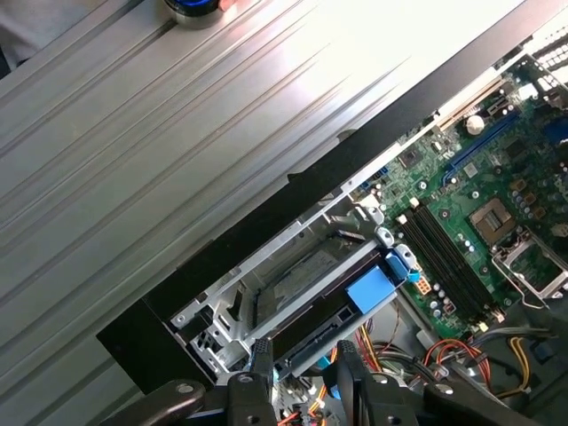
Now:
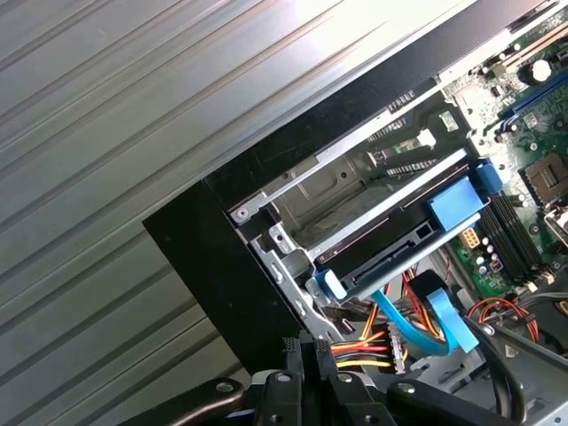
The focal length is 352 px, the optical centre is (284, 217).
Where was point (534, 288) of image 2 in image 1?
[485, 328]
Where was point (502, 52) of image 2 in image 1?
[435, 114]
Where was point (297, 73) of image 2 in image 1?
[252, 145]
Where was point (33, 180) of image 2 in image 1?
[21, 262]
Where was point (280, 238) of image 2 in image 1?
[217, 333]
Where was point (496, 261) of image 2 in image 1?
[449, 304]
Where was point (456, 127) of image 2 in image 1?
[367, 219]
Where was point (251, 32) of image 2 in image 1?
[207, 112]
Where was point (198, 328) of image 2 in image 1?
hidden
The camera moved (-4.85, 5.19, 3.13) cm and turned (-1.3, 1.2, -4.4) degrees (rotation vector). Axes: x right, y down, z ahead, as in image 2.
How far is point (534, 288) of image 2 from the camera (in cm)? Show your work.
Match in image 1: (485, 328)
Lens distortion: small
Without the rotation = (485, 328) rotated by (1.3, -1.2, 4.4) degrees = (465, 333)
Disparity in x = 465 - 534 = -69 px
Pixels from centre = 465 - 284 = 181 px
Depth = (focal length * move right - pixels from centre * move ahead) / disparity = (352 * (-4.85) - 181 * 3.13) / (-69) = (-1707.2 - 566.53) / (-69) = -2273.73 / (-69) = 33.0 cm
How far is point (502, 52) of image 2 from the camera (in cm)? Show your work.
Match in image 1: (435, 114)
Lens distortion: small
Without the rotation = (435, 114) rotated by (1.3, -1.2, 4.4) degrees = (435, 118)
Disparity in x = 435 - 502 = -67 px
Pixels from centre = 435 - 284 = 151 px
Depth = (focal length * move right - pixels from centre * move ahead) / disparity = (352 * (-4.85) - 151 * 3.13) / (-67) = (-1707.2 - 472.63) / (-67) = -2179.83 / (-67) = 32.5 cm
